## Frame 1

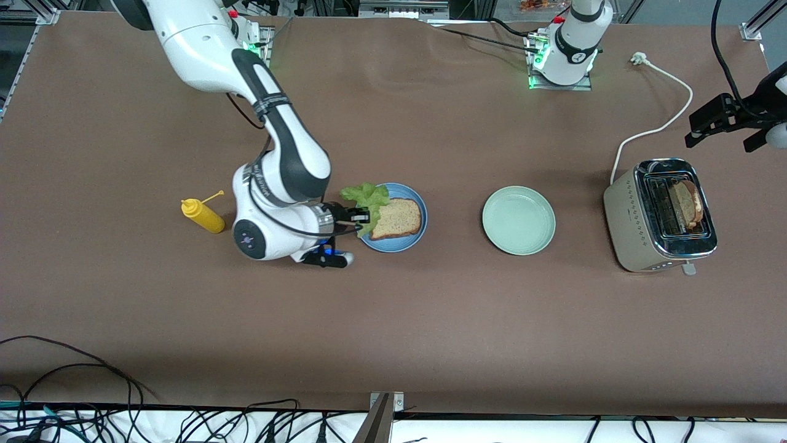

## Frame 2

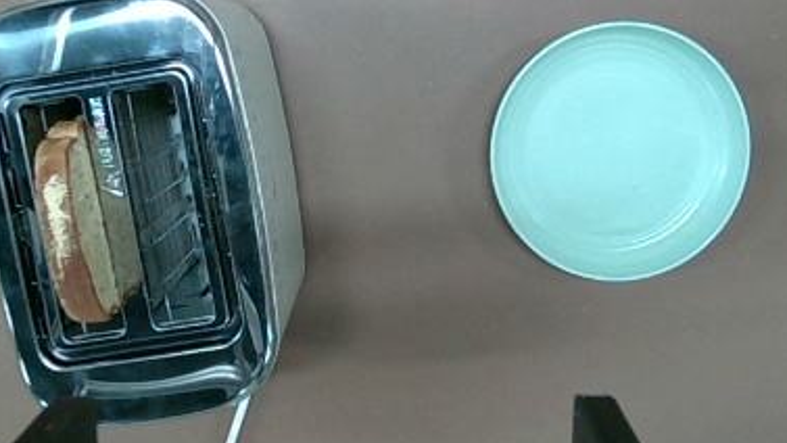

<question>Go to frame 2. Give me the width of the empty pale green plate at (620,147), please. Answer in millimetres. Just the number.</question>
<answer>199</answer>
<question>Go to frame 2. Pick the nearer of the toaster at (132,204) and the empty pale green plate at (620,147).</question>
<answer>toaster</answer>
